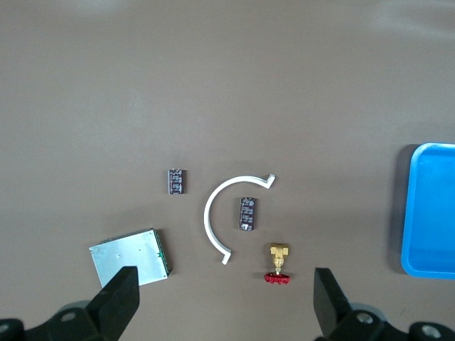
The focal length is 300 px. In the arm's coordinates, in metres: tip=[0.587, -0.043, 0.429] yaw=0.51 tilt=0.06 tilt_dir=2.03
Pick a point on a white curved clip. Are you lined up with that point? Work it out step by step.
White curved clip: at (245, 178)
Where the gripper would land: (239, 195)
Gap right in the picture ≈ 0.011 m
Gap up in the picture ≈ 0.035 m
Picture right, in the arm's axes = (cos(yaw), sin(yaw)) = (cos(0.51), sin(0.51)) = (0.873, 0.488)
Picture up, in the arm's axes = (-sin(yaw), cos(yaw)) = (-0.488, 0.873)
Move = gap right * picture right + gap up * picture up = 0.011 * (0.873, 0.488) + 0.035 * (-0.488, 0.873) = (-0.007, 0.036) m
New position = tip + move = (0.587, -0.043) + (-0.007, 0.036) = (0.580, -0.007) m
Length of the move = sqrt((-0.007)^2 + 0.036^2) = 0.037 m
Lined up (within 0.02 m)? 0.037 >= 0.02, so no
